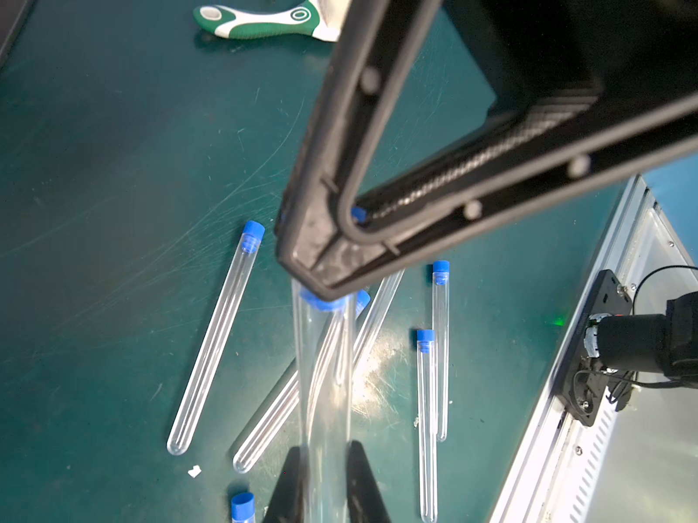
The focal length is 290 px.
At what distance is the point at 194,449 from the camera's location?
18.5 centimetres

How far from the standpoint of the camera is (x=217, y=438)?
193 millimetres

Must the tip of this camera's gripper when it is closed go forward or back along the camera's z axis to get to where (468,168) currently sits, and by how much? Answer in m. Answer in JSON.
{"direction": "back", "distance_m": 0.032}

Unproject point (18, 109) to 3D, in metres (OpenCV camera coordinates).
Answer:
(-0.206, -0.089, 0.168)

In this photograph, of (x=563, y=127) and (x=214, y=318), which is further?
(x=214, y=318)

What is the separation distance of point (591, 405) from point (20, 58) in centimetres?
59.7

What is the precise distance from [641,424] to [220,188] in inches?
23.46

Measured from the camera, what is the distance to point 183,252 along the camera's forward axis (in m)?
0.199

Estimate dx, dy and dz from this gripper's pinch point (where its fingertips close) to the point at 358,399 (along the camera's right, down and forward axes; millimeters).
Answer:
(15, 56, 152)

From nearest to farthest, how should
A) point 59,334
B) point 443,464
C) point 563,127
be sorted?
point 563,127, point 59,334, point 443,464

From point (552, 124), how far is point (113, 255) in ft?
0.749

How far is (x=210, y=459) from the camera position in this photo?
18.9 centimetres

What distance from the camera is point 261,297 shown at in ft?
0.720

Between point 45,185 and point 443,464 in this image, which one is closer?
point 45,185

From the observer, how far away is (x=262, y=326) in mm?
217

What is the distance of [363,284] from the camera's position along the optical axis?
6.8 centimetres

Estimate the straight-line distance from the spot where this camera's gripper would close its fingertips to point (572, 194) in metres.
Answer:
0.089

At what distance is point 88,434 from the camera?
0.161m

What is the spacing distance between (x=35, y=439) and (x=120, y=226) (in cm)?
12.6

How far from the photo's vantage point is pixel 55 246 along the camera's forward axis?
0.545 ft

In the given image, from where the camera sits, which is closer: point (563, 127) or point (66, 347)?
point (563, 127)

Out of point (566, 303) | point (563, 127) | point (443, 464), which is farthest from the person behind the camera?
point (566, 303)

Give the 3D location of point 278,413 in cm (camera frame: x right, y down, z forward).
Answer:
(-5.4, 10.8, 21.4)

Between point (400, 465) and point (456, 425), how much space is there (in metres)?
0.070

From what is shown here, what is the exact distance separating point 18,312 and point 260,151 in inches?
7.21

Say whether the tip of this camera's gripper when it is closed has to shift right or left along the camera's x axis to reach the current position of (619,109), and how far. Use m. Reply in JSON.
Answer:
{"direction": "right", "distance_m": 0.055}

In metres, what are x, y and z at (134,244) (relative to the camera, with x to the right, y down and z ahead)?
(-0.145, -0.011, 0.186)
